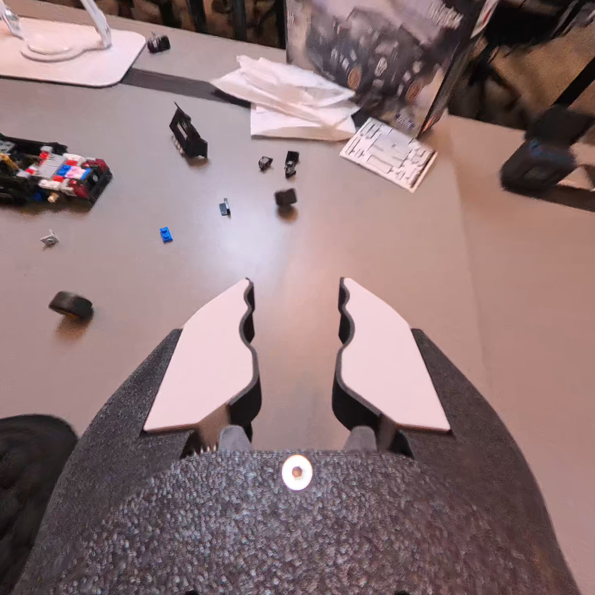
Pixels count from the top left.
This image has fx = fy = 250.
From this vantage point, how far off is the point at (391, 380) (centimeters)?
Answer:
7.3 centimeters.
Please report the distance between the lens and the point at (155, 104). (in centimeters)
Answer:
34.5 centimeters.
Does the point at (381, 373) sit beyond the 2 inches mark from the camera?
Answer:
Yes.
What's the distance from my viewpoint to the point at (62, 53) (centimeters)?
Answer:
36.5 centimeters.
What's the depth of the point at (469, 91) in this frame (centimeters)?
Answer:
177.8 centimeters.
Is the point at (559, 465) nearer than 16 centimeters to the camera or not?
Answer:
No.
